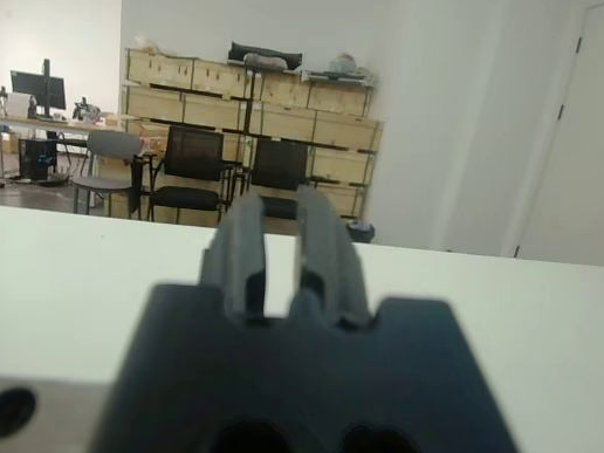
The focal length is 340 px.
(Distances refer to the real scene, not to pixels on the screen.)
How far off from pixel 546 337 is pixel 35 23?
5.015 meters

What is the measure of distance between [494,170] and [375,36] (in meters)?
1.517

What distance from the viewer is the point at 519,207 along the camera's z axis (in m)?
2.923

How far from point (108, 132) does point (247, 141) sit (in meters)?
1.052

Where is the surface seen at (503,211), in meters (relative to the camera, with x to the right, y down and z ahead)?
(1.638, -0.124, 2.933)

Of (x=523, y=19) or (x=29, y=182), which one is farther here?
(x=29, y=182)

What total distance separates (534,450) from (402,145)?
2739mm

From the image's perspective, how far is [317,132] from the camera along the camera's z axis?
2.925 metres

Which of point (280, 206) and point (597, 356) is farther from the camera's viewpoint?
point (280, 206)

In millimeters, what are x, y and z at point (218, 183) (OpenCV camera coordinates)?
(-703, -364, 2857)

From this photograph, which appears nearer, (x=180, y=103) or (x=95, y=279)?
(x=95, y=279)

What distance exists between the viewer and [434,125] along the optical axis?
2.781 metres

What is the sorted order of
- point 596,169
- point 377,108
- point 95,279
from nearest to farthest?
point 95,279 < point 596,169 < point 377,108

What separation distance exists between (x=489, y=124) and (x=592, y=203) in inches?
35.17

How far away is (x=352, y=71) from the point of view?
116.07 inches

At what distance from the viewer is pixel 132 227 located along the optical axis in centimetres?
59.2

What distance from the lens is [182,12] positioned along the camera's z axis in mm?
2855

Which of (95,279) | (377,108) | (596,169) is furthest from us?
(377,108)

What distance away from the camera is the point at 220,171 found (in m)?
2.730

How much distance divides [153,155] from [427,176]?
2125mm

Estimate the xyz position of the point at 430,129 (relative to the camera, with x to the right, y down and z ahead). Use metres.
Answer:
(1.000, -0.762, 2.787)

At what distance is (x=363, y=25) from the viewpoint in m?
3.050

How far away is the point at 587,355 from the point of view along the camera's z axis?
16.48 inches
